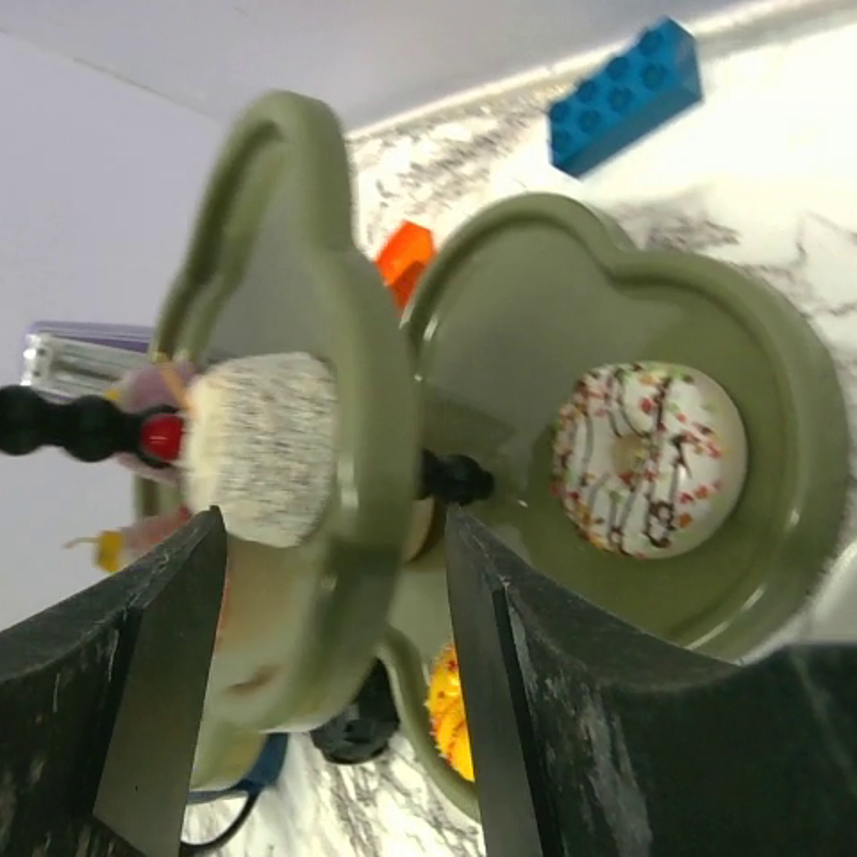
Relative to the camera, the blue brick sits at a depth of 272 mm.
A grasp on the blue brick requires a jaw opening of about 33 mm.
